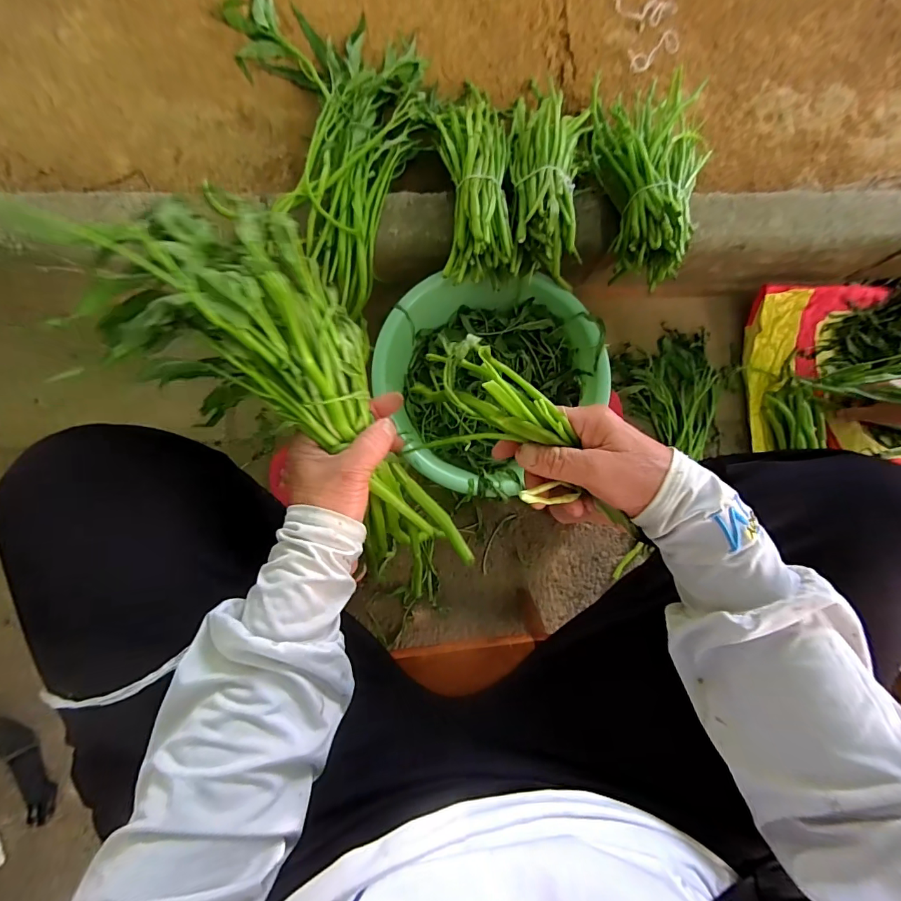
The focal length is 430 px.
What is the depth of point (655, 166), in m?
0.579
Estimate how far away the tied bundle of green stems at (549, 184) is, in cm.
61.2
